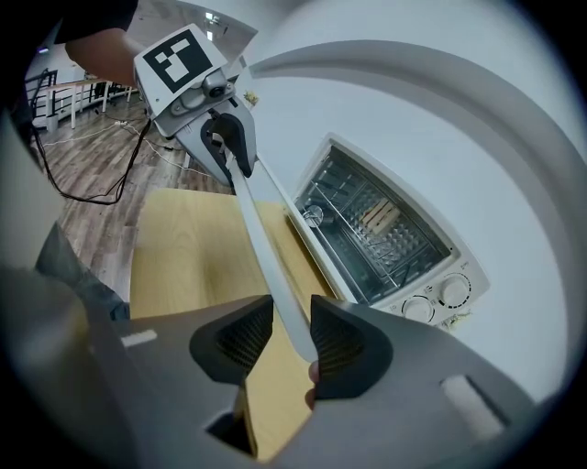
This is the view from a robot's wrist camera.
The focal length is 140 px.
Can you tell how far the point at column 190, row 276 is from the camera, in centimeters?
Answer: 18.1cm
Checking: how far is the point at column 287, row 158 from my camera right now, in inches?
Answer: 32.5in
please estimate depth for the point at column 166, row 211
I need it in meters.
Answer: 0.224m
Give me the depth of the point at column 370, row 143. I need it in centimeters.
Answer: 45.3cm
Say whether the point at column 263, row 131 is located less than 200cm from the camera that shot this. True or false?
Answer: true
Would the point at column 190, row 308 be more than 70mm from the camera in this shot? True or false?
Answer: true
